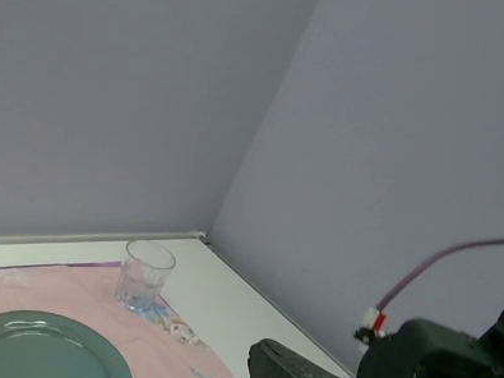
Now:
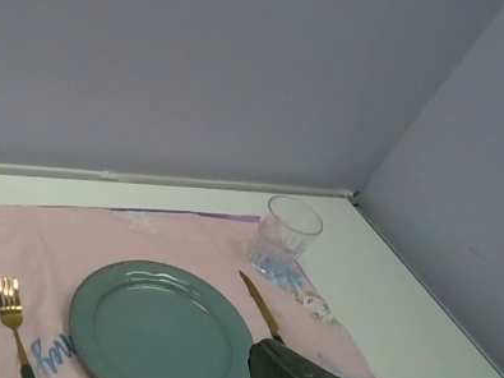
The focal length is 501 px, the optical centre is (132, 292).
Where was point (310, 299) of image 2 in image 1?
[176, 326]
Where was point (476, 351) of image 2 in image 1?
[319, 350]
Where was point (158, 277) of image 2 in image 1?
[35, 324]
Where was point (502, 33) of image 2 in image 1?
[286, 97]
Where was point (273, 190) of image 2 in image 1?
[132, 238]
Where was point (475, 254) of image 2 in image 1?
[304, 271]
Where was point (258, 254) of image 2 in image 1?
[125, 293]
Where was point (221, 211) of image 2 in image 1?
[87, 260]
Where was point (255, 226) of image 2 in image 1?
[119, 270]
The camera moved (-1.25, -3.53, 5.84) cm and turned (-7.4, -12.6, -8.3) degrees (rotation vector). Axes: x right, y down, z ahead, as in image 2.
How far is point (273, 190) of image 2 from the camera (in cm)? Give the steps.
Match in image 1: (132, 238)
Lens distortion: small
Without the rotation = (132, 238) rotated by (7.4, 12.6, 8.3) degrees = (258, 178)
Shift in x = 258 - 273 = -15 px
Pixels from centre = 258 - 132 = 126 px
Depth = (focal length * move right - pixels from centre * move ahead) / shift = (501 * (-1.25) - 126 * 5.84) / (-15) = (-626.25 - 735.84) / (-15) = -1362.09 / (-15) = 90.8 cm
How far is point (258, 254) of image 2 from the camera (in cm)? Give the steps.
Match in image 1: (125, 293)
Lens distortion: small
Without the rotation = (125, 293) rotated by (7.4, 12.6, 8.3) degrees = (242, 234)
Shift in y = 234 - 254 = -20 px
Pixels from centre = 234 - 292 = -58 px
Depth = (focal length * move down - pixels from centre * move ahead) / shift = (501 * (-3.53) - (-58) * 5.84) / (-20) = (-1768.53 - (-338.72)) / (-20) = -1429.81 / (-20) = 71.5 cm
